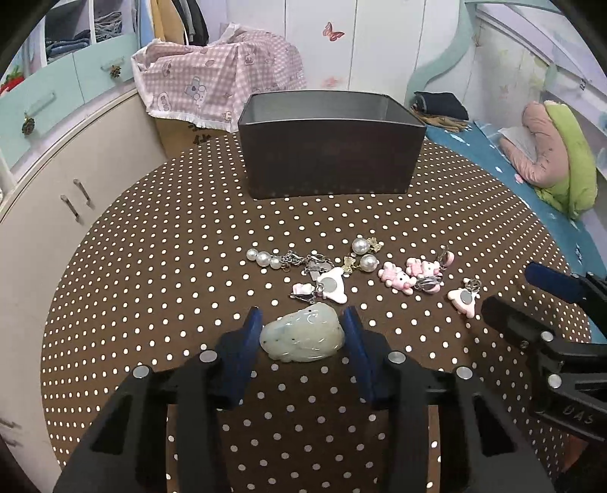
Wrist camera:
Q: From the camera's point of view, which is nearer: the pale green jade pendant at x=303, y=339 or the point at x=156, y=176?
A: The pale green jade pendant at x=303, y=339
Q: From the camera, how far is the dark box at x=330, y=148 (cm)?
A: 15.9 centimeters
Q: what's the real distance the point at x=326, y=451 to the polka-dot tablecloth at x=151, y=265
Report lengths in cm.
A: 16.9 centimeters
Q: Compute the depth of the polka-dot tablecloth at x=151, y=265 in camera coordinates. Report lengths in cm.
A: 15.2 centimeters
